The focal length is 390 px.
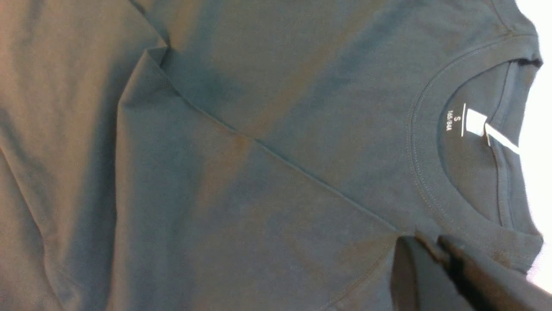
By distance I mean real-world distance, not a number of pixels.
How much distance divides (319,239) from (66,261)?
0.600 feet

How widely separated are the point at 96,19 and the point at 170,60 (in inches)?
3.04

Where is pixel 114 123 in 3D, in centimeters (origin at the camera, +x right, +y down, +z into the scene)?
(-13.6, -3.1, 31.6)

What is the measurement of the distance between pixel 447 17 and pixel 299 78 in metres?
0.129

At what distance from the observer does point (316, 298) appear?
0.252 meters

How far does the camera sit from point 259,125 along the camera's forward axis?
12.05 inches

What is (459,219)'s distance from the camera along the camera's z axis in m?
0.253

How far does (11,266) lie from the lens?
279 millimetres

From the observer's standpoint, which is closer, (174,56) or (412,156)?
(412,156)

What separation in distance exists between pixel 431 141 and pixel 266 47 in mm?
158

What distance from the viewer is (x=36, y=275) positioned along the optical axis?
0.914 feet

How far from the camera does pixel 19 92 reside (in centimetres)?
31.8

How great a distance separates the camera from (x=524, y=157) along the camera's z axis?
0.913ft

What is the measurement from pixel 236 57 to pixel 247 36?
2.3 centimetres

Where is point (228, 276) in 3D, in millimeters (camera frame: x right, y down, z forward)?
(-40, 81, 280)

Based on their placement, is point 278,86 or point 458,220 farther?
point 278,86

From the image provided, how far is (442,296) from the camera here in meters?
0.085

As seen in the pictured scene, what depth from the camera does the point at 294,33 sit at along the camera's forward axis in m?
0.330

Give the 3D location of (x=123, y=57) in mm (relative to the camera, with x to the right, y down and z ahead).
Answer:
(-136, -89, 335)

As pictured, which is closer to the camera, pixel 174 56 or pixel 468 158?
pixel 468 158

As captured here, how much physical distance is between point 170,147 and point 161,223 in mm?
61
